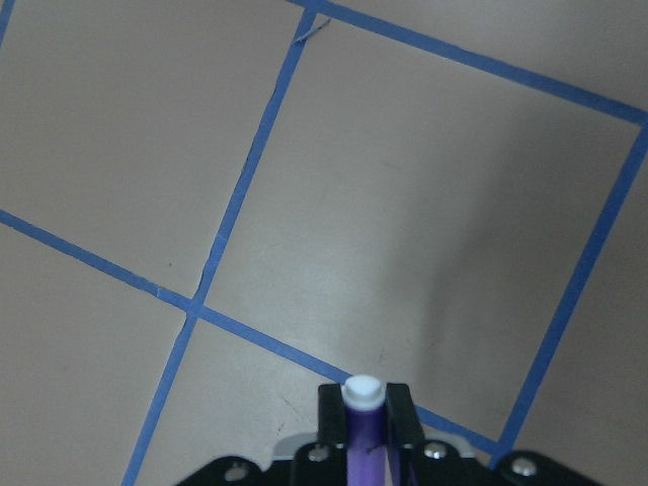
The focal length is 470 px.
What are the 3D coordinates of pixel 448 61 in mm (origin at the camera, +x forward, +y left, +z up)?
(320, -83, 125)

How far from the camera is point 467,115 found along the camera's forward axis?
31.8 centimetres

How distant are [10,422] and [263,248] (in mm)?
261

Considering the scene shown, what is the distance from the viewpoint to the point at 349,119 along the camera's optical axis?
332mm

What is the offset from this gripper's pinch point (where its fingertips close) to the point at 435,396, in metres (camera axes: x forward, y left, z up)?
(0.165, -0.063, -0.048)

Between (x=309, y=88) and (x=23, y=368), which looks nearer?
(x=309, y=88)

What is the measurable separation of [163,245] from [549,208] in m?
0.276

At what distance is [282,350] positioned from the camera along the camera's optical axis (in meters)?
0.343

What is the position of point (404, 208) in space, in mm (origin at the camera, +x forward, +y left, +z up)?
(327, -54, 26)

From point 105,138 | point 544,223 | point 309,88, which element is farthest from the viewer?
point 105,138

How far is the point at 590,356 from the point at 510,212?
0.355 feet

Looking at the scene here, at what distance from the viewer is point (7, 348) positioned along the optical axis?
15.06 inches

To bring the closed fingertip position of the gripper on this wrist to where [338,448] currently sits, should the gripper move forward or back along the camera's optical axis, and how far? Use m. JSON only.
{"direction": "back", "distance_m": 0.044}

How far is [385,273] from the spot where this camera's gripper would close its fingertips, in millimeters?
176

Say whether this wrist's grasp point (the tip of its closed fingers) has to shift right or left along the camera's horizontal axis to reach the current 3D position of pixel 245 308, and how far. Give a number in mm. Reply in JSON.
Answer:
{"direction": "left", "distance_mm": 72}

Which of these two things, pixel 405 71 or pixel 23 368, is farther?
pixel 23 368

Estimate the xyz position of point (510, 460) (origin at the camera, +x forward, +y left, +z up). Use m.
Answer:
(0.106, -0.041, -0.049)

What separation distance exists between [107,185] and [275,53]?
0.538 feet

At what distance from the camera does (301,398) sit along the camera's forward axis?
0.342 metres

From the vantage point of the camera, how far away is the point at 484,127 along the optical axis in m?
0.317

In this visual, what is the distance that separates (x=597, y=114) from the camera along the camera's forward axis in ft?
1.000

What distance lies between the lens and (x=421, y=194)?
1.064 feet

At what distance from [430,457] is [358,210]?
0.766ft

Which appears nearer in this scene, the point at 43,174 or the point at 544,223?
the point at 544,223

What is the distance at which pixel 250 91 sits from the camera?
0.344 m

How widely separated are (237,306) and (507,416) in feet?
0.669

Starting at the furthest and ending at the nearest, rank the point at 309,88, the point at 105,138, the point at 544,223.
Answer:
the point at 105,138
the point at 309,88
the point at 544,223
